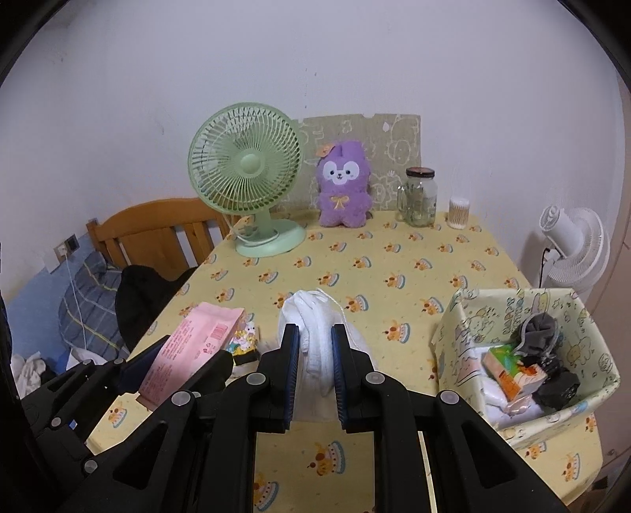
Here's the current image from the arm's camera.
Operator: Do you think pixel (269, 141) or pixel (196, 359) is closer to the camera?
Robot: pixel (196, 359)
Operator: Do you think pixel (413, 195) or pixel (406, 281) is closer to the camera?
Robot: pixel (406, 281)
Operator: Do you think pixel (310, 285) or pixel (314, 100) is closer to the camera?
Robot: pixel (310, 285)
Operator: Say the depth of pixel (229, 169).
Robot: ~0.375 meters
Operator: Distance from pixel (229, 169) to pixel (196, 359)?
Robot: ~0.345 meters
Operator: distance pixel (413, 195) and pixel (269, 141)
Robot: ~0.351 meters
